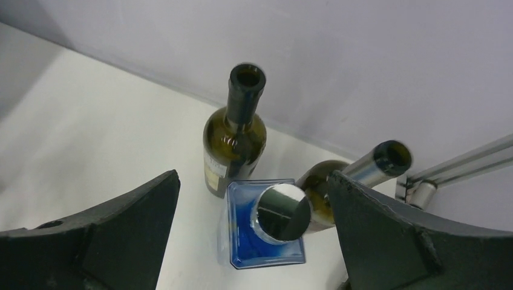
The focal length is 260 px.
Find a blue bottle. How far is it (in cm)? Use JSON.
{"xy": [264, 222], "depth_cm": 14.6}
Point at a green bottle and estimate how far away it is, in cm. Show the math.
Pixel: (234, 132)
Endpoints: (204, 130), (265, 130)
Span in the image = 265 − 204 = 61 px
True span ≈ 6.9 cm
Depth = focal length × true span / span in the image = 260 × 6.9 / 61 = 29.4 cm
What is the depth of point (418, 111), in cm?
39.5
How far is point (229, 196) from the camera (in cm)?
19.3
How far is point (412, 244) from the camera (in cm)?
6.9
